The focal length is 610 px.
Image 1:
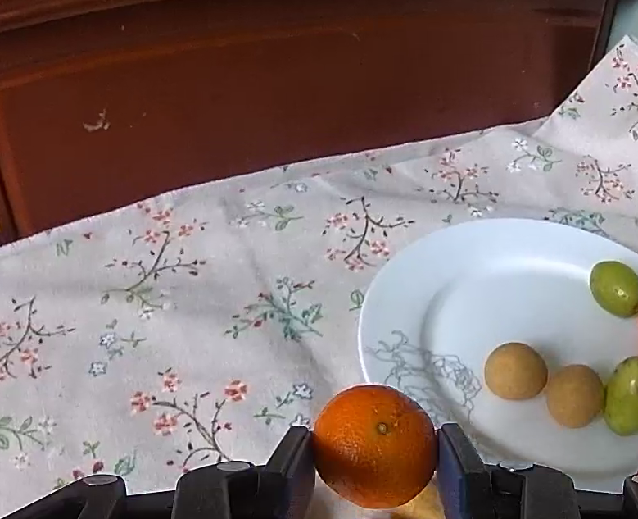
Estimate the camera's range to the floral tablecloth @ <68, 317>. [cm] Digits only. 31.1
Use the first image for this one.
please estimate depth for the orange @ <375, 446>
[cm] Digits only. 13.9
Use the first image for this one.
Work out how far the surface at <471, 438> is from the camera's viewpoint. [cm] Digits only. 25.2
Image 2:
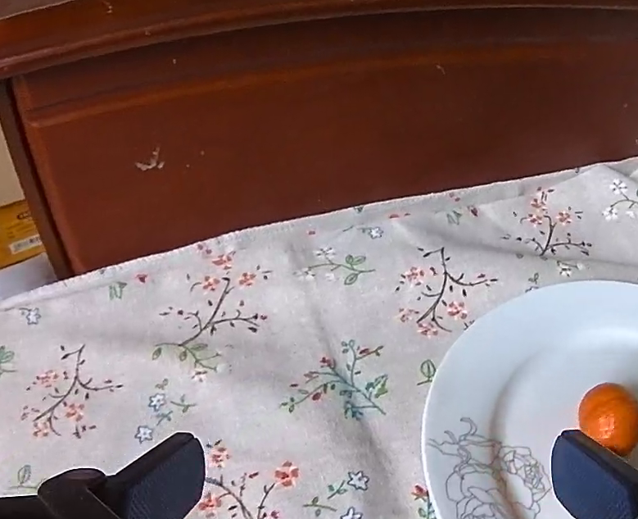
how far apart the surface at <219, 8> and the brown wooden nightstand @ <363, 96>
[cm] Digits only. 9.8
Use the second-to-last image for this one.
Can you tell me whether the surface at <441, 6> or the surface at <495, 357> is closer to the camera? surface at <495, 357>
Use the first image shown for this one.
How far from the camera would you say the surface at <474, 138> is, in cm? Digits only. 44.2
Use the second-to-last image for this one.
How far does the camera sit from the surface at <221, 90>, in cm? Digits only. 34.8
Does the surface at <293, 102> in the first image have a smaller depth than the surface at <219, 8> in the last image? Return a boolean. False
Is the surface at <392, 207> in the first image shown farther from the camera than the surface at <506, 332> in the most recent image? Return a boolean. True
